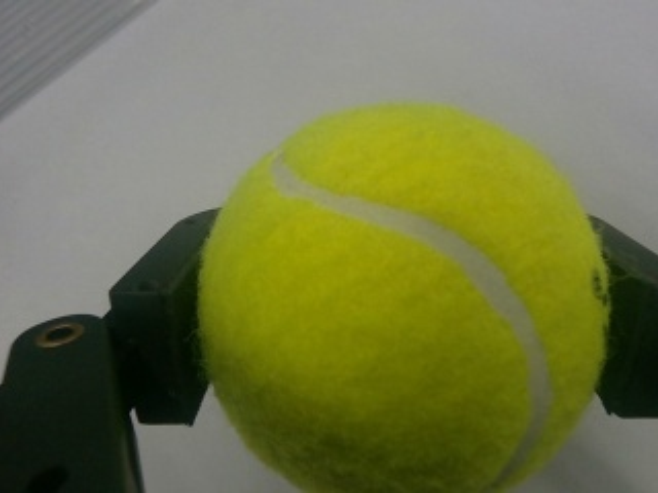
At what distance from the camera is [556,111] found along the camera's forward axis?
15.7cm

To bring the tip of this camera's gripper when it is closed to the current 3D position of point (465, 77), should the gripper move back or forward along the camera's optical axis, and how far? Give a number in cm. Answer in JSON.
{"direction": "forward", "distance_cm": 6.2}

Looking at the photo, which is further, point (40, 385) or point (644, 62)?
point (644, 62)

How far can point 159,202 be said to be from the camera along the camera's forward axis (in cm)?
18.6

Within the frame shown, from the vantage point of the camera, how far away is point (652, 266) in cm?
7.3

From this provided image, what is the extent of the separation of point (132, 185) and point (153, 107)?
4.2cm

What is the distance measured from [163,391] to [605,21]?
0.198 m

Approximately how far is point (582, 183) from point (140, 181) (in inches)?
6.73

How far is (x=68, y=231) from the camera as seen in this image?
0.191 meters

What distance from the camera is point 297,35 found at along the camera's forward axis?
0.206 meters

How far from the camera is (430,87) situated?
175mm

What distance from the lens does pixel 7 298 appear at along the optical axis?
18.4 centimetres

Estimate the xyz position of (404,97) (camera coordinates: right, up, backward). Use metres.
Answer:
(0.030, 0.059, -0.177)

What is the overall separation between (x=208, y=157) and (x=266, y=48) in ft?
0.202

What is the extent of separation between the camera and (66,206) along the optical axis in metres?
0.198

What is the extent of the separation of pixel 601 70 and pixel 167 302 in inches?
6.71

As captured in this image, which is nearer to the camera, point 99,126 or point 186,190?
point 186,190

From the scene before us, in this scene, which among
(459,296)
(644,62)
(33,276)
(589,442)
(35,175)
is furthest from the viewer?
(35,175)

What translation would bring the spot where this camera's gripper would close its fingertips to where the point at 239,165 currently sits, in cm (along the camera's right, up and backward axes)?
(-5.1, 3.9, -7.1)

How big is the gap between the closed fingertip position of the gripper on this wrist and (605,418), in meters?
0.072

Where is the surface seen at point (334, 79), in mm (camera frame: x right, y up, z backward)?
(2, 71, -190)

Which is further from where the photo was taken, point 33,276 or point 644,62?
point 33,276

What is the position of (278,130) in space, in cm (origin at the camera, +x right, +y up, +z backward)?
(-2.0, 4.8, -18.6)

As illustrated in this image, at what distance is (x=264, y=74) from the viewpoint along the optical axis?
20.1 cm

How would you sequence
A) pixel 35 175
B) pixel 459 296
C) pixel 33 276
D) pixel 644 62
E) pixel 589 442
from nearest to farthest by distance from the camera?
pixel 459 296 < pixel 589 442 < pixel 644 62 < pixel 33 276 < pixel 35 175

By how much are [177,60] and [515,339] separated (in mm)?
215

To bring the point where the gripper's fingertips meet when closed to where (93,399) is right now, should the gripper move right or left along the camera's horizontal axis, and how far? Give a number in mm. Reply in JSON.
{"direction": "left", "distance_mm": 45}
